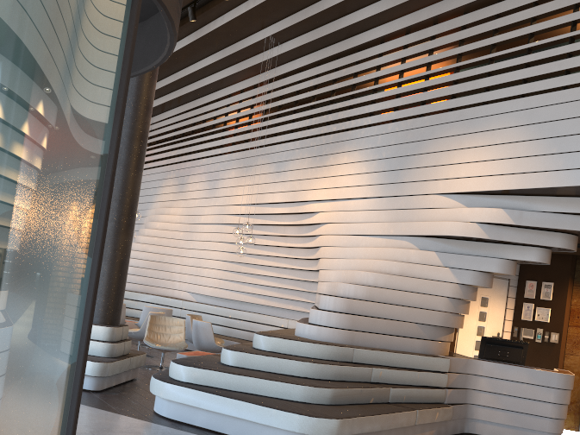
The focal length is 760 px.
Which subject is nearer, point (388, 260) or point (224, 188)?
point (388, 260)

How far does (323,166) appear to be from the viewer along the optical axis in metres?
12.0

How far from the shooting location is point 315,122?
12408 mm

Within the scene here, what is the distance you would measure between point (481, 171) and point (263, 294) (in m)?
6.04

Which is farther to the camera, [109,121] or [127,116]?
[127,116]

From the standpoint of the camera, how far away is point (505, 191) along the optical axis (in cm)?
862

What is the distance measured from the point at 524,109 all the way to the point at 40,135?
712cm

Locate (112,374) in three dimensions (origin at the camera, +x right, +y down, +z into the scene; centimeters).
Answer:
(-203, 179, 863)

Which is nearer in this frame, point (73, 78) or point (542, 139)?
point (73, 78)

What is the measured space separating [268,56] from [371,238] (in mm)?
4658

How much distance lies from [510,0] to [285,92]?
5.36 meters

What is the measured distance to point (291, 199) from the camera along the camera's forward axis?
12.7 m

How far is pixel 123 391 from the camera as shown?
880cm

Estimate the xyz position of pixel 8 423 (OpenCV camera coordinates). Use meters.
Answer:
(-0.83, 0.61, 2.23)

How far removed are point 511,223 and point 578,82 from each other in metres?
1.68

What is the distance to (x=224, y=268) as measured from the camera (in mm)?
14717

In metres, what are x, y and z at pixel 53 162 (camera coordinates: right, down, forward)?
(-0.71, -0.16, 2.32)

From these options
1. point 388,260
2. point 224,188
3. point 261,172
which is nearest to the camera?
point 388,260

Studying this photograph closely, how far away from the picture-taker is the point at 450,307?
912 centimetres

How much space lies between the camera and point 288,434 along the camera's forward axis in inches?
266

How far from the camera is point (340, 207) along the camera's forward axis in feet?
37.3

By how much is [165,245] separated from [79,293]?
14353 mm

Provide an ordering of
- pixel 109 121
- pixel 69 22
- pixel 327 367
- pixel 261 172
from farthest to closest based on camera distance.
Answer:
pixel 261 172
pixel 327 367
pixel 109 121
pixel 69 22
